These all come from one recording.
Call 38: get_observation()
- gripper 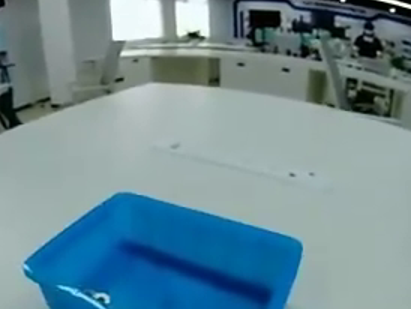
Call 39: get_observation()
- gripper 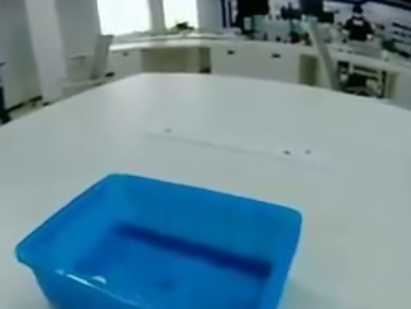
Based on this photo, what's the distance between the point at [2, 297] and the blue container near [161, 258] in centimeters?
Approximately 13.9 centimetres.
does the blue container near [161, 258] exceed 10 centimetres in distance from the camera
Yep.
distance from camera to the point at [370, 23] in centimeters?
Approximately 425.2 centimetres.
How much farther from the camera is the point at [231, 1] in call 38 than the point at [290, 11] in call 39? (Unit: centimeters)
84.6 centimetres.
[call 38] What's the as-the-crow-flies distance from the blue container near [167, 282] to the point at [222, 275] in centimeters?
Approximately 4.7 centimetres.
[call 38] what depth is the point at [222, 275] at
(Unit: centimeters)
Approximately 24.7 centimetres.
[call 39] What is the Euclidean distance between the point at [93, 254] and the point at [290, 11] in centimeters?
Approximately 564.4 centimetres.
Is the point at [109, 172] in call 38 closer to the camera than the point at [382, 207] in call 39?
Nope.
